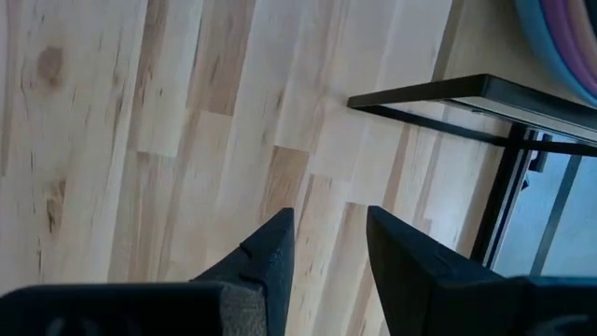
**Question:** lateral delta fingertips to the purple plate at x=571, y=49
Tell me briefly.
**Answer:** It comes to 0.114 m right.

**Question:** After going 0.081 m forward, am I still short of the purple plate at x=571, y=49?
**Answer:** No

